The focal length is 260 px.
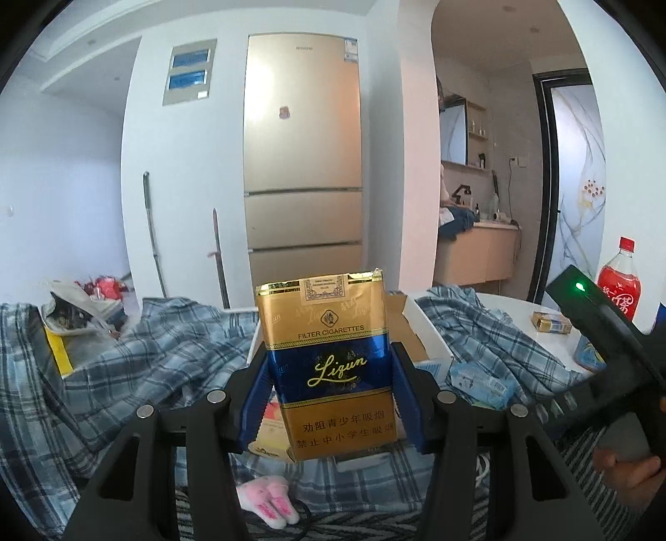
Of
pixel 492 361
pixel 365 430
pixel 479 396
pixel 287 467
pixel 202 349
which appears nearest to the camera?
pixel 365 430

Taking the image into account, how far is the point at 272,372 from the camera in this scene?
0.341 feet

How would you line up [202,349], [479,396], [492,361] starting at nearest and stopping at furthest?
[479,396]
[492,361]
[202,349]

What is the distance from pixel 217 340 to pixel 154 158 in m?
1.543

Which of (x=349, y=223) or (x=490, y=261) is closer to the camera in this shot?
(x=349, y=223)

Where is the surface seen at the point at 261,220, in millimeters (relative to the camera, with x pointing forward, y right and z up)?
(1050, -307, 260)

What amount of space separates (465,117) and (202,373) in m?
2.310

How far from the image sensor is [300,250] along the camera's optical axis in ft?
3.704

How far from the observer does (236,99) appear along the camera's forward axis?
4.012 feet

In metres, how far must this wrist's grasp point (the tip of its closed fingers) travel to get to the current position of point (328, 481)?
0.141

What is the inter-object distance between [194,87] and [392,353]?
1.861 m

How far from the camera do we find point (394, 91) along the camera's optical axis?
3.681ft

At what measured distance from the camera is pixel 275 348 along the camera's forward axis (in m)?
0.104

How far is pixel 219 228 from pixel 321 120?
0.922 metres

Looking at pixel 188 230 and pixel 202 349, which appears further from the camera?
pixel 188 230

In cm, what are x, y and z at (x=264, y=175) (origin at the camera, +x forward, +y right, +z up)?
(98.8, -29.1, 44.5)

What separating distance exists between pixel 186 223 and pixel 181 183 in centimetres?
26.3

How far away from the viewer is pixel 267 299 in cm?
10.7

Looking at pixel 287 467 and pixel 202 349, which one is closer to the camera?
pixel 287 467

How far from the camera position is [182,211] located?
137.6cm

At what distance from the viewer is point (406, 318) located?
43.9 centimetres

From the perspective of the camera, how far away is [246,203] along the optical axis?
1.011 meters

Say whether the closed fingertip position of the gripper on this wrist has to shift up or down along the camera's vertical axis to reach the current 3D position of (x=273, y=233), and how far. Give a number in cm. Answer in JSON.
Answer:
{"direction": "up", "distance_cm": 24.0}

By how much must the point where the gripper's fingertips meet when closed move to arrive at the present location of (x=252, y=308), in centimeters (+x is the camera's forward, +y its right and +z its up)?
(37.4, -16.5, -2.3)

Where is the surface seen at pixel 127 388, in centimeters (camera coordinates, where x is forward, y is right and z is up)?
(21.9, -25.4, -13.4)

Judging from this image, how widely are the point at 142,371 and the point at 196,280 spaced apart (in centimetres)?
145.4

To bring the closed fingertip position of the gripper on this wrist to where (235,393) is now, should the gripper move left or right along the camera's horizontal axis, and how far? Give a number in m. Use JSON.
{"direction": "left", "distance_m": 0.034}
